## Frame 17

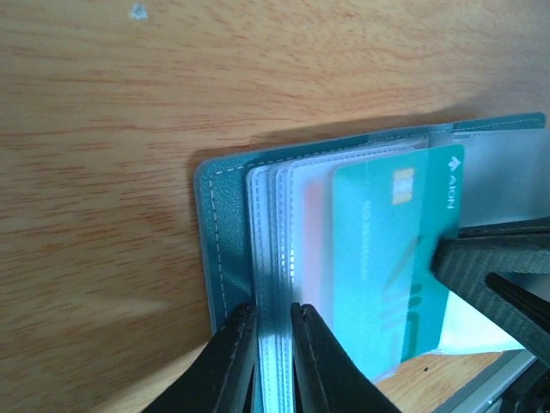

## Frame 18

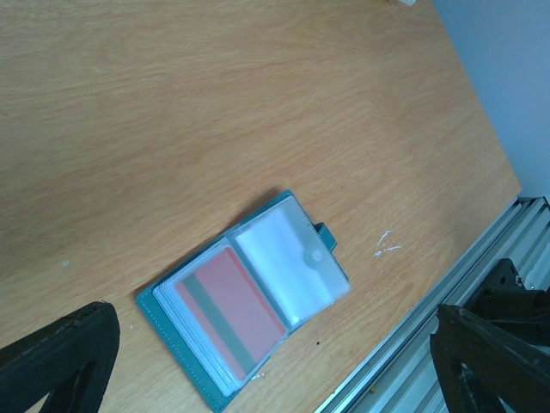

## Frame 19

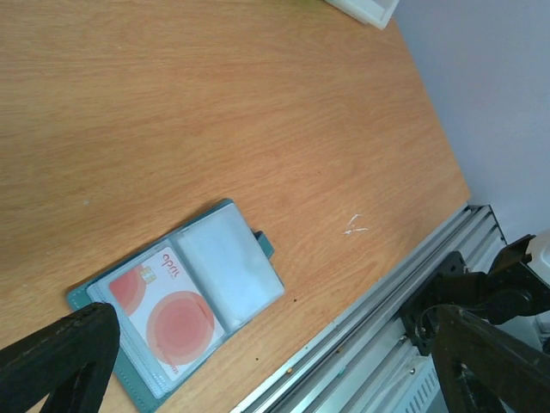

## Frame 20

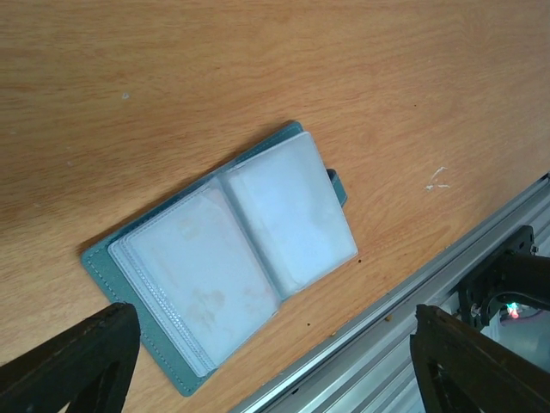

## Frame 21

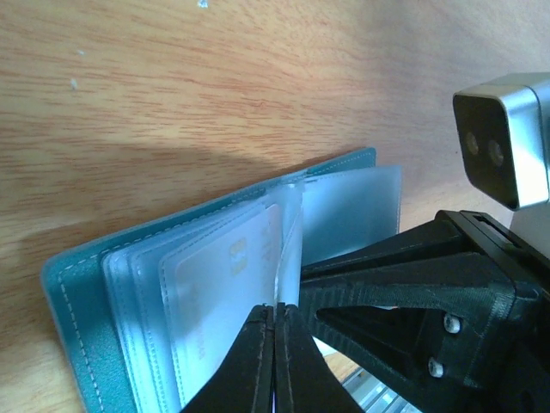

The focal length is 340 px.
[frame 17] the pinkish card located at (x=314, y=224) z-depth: 3.6 inches
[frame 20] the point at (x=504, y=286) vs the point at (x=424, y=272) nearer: The point at (x=424, y=272)
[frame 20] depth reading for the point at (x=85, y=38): 6.3 inches
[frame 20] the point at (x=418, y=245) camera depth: 13.1 inches
